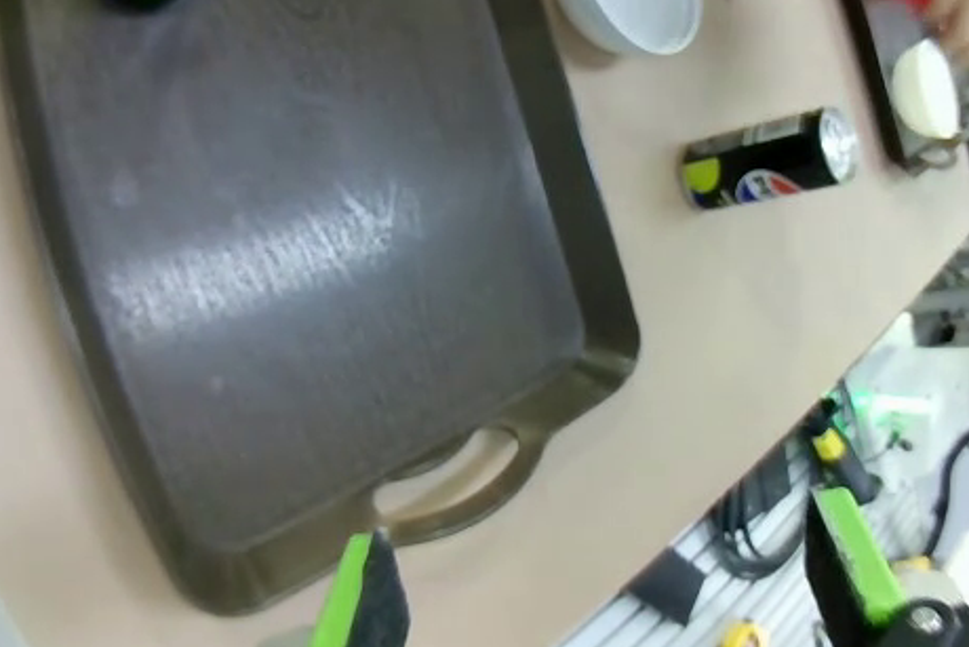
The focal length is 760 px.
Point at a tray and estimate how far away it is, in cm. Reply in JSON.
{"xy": [323, 222], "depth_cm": 33.3}
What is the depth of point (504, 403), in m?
0.395
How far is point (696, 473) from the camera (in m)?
0.498
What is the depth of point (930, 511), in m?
1.112
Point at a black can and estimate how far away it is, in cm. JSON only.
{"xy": [795, 154], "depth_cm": 45.8}
